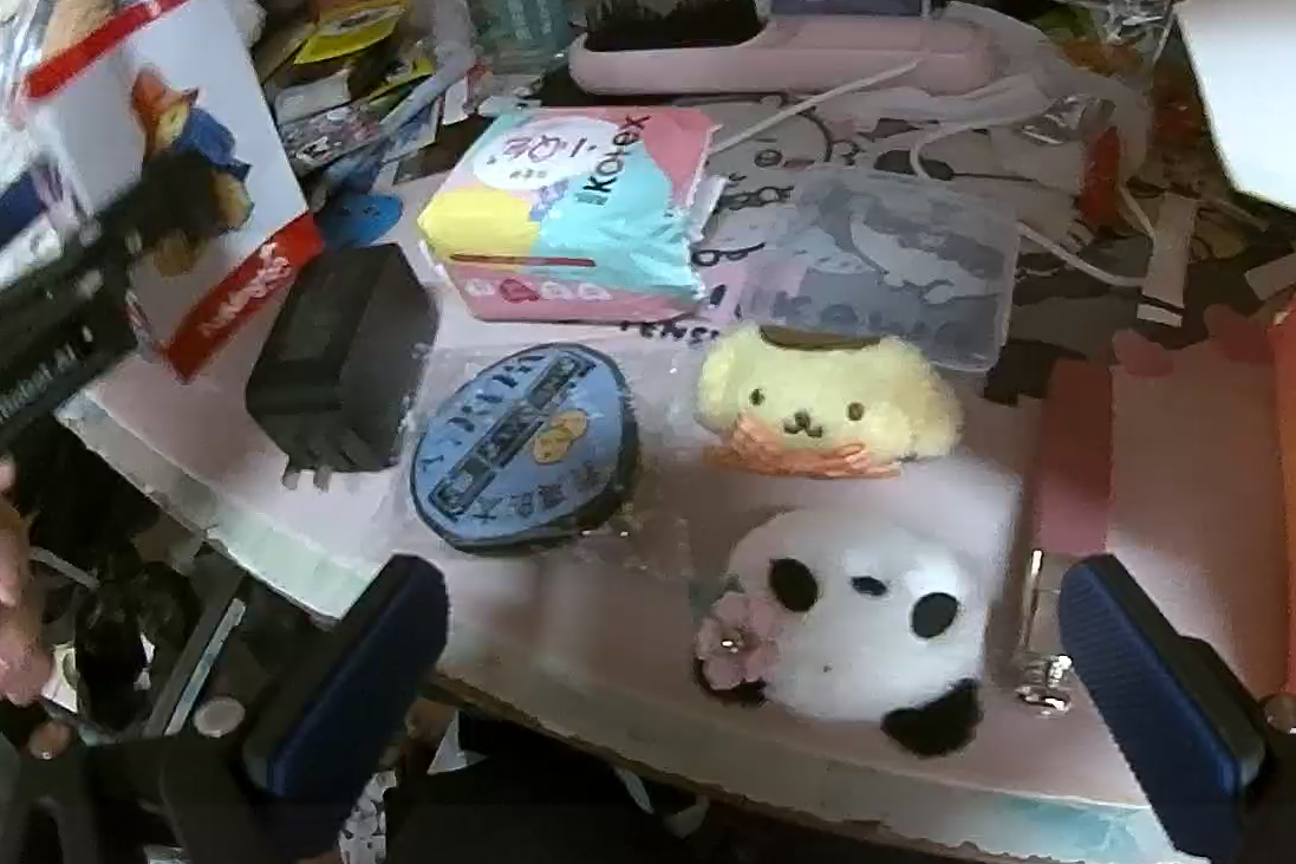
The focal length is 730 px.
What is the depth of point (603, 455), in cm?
18.0
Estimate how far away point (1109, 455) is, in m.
0.170
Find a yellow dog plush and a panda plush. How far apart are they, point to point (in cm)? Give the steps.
Yellow dog plush: at (793, 403), depth ≈ 18.1 cm
Panda plush: at (846, 617), depth ≈ 13.7 cm
Gap in the image plane ≈ 4.1 cm
Depth gap = 18.1 - 13.7 = 4.4 cm
Straight-line distance = √(gap in the image plane² + depth gap²) = √(4.1² + 4.4²) = 6.0 cm
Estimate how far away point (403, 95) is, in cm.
34.7
